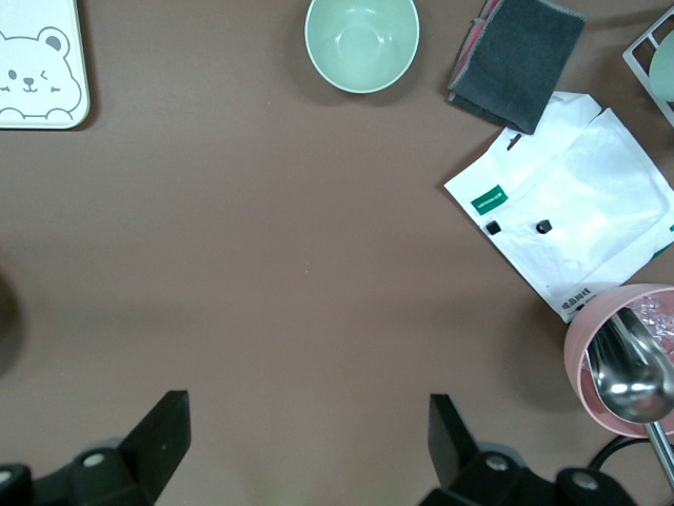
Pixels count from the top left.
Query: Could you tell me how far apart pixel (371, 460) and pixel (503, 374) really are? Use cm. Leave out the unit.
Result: 23.5
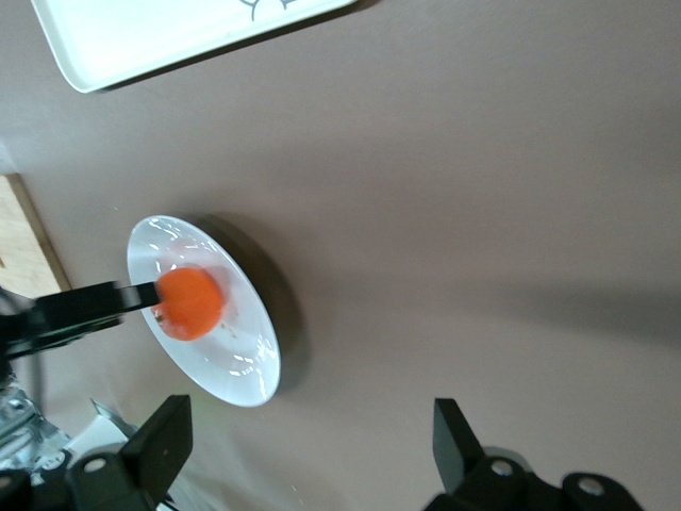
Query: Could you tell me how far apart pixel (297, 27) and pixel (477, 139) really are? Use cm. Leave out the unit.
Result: 14.0
